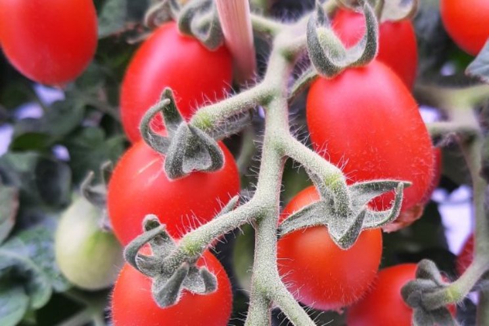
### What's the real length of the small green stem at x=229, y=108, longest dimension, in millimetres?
approx. 19 millimetres

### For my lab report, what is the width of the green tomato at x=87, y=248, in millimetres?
approx. 17 millimetres

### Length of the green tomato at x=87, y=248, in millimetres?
approx. 25 millimetres

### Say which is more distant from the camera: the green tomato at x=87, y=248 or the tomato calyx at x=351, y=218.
the green tomato

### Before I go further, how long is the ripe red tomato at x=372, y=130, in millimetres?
approx. 34 millimetres

